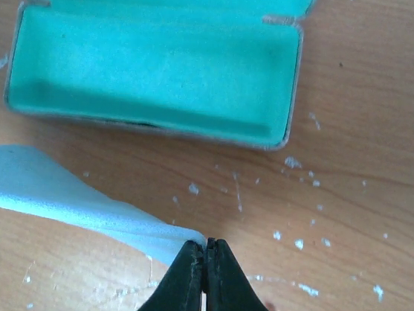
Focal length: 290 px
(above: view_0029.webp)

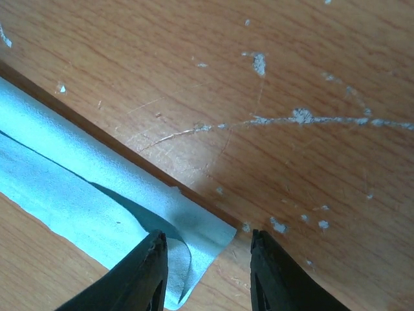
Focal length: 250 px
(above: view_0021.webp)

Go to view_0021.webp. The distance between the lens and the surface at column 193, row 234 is 9.9 cm.
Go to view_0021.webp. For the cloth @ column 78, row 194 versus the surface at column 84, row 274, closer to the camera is the cloth @ column 78, row 194.
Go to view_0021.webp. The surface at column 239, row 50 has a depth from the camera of 8.0 cm.
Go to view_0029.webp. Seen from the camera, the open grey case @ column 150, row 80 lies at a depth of 16.9 cm.
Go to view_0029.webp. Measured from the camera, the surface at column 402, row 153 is 15.1 cm away.
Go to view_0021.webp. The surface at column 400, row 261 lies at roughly 8.3 cm from the camera.
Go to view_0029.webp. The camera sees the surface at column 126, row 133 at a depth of 17.2 cm.
